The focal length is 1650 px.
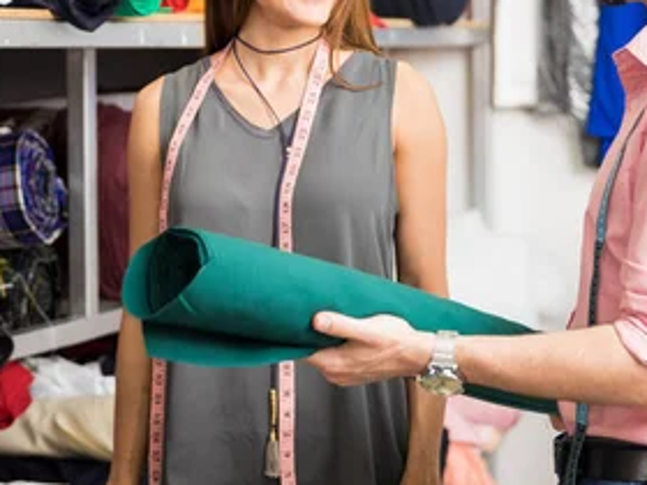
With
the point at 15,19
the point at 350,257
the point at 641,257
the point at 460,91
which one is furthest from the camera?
the point at 460,91

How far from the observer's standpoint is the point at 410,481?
2112 millimetres

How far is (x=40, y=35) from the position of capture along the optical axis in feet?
9.37

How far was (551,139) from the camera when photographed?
16.0 feet

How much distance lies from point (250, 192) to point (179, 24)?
1266 millimetres

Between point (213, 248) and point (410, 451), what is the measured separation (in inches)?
26.7

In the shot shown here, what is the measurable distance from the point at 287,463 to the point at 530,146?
9.71 ft

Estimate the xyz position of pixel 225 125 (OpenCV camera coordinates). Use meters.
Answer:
(-0.13, -0.15, 2.12)

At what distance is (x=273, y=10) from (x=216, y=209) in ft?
0.94

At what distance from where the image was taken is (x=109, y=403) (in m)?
3.34

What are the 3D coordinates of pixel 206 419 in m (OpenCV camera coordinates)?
(-0.15, 0.23, 2.12)

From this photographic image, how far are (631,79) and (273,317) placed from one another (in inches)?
18.6

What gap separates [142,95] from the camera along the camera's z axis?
217 cm

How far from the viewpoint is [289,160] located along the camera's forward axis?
2.08 meters

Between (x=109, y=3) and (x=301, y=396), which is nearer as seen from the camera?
(x=301, y=396)

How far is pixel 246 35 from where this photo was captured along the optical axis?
221 cm

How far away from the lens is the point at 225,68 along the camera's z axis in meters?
2.19

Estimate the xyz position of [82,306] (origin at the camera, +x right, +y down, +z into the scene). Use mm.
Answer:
(-479, 126, 3264)

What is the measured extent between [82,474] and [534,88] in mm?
2000

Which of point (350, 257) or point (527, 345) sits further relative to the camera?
point (350, 257)

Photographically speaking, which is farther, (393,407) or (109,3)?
(109,3)

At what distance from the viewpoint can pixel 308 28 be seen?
7.18 feet

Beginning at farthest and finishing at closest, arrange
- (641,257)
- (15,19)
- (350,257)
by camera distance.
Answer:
(15,19) > (350,257) > (641,257)
